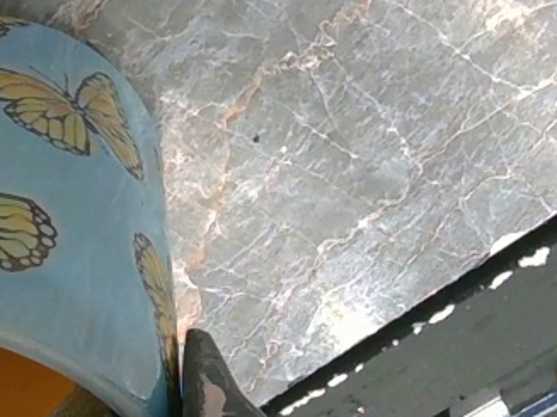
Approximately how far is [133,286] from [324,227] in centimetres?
11.5

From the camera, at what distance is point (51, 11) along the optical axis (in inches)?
7.13

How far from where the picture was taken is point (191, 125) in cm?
20.2

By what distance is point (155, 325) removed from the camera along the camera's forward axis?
0.12 metres

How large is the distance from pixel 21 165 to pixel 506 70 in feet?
0.46

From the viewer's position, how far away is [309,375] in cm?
25.6

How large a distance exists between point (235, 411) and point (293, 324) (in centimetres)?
14.4

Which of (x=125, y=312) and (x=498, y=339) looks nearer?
(x=125, y=312)

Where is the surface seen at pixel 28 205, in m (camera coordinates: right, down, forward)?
(-0.039, -0.001, 0.112)

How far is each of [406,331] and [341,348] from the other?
2.2 centimetres

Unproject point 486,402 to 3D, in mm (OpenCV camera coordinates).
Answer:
(73, 69, 271)

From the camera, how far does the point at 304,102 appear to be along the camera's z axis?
20.5 cm

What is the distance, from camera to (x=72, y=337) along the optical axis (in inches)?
3.76

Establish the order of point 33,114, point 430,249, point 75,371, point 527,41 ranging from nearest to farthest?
point 75,371 < point 33,114 < point 527,41 < point 430,249

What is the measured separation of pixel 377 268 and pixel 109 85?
10.5 centimetres

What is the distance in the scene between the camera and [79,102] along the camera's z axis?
0.498 ft

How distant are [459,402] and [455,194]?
0.279ft

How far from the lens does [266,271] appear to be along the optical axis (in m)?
0.23

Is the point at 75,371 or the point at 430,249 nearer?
the point at 75,371

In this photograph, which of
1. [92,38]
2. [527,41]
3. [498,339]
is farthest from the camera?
[498,339]

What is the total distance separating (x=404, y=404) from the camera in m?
0.27

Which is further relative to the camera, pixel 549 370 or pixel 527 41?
pixel 549 370

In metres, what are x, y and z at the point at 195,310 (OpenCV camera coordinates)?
(-0.027, 0.033, 0.233)
